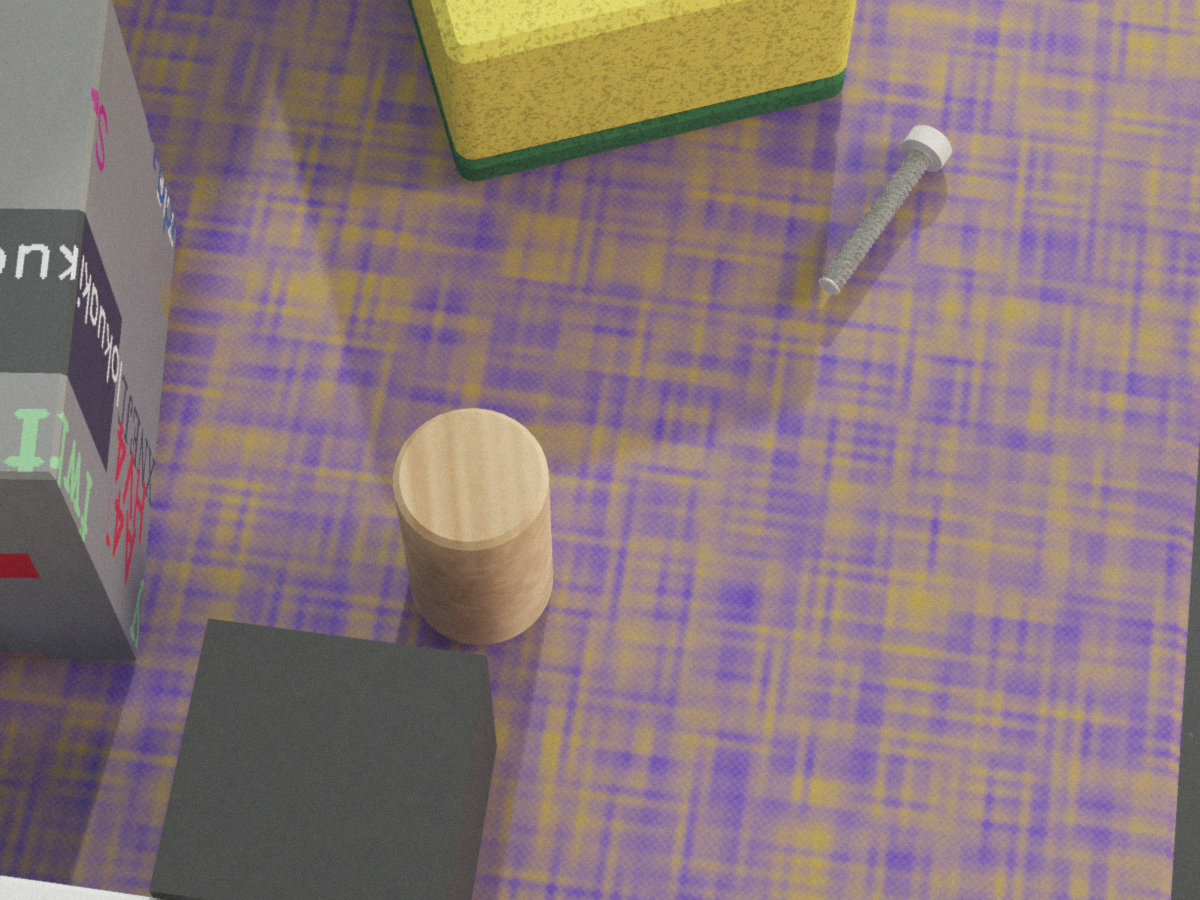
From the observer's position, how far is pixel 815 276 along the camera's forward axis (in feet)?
1.45

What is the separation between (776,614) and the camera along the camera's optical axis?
16.45 inches

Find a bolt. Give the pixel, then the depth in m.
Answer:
[918, 159], 0.445 m

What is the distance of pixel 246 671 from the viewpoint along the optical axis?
1.223 ft

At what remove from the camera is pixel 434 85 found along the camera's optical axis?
452 millimetres

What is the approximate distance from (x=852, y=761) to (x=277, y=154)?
5.50 inches

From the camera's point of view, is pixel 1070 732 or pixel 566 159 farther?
pixel 566 159

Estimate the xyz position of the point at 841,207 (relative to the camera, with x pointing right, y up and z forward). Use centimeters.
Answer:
(4.0, 4.0, 44.8)

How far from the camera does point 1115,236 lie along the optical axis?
44.6 centimetres

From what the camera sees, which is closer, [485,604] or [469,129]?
[485,604]

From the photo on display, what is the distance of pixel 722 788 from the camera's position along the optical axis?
16.00 inches

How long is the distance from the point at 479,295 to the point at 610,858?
9.6 cm

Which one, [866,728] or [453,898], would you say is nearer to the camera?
[453,898]

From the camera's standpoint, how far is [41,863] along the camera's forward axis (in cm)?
40.2

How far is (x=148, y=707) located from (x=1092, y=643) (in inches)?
5.67

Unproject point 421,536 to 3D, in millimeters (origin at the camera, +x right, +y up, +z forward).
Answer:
(-25, -12, 382)

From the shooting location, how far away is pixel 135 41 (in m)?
0.46

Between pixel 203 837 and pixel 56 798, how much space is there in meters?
0.05
